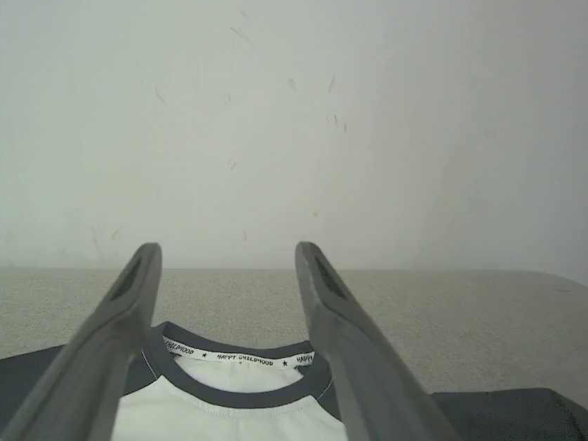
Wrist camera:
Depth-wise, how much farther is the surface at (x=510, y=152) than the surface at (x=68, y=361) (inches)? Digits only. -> 24.0
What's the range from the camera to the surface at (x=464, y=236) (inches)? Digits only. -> 28.6
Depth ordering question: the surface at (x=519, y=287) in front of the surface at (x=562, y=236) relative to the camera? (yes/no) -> Yes
